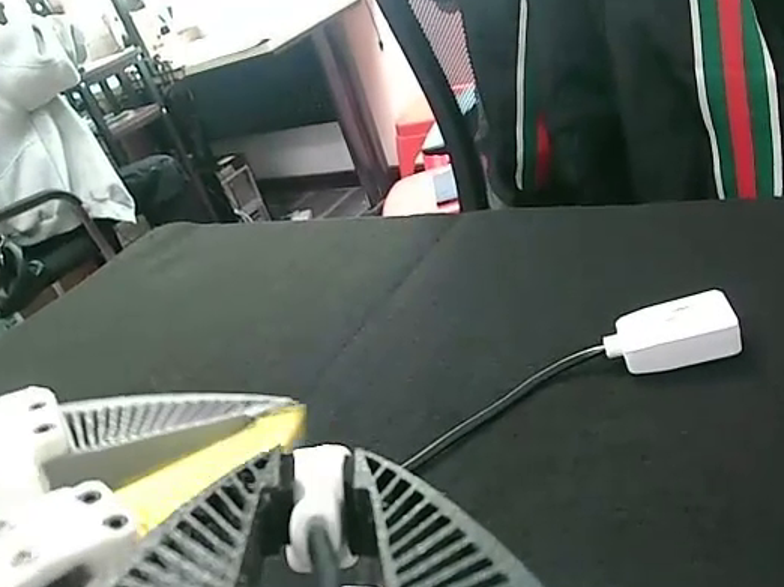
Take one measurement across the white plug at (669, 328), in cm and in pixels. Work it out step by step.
Physical span ≈ 3.0 cm
Edge pixels: (664, 304), (679, 366)
Span in the image = √((679 − 664)² + (366 − 304)²) = 64 px
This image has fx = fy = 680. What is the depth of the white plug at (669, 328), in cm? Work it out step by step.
Distance = focal length × physical span / span in the image = 680 × 3.0 / 64 = 31.9 cm
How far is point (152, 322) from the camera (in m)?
0.558
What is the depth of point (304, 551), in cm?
11.7
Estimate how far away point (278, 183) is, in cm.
252.3
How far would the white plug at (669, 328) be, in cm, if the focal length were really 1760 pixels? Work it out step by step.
Distance = focal length × physical span / span in the image = 1760 × 3.0 / 64 = 82.5 cm
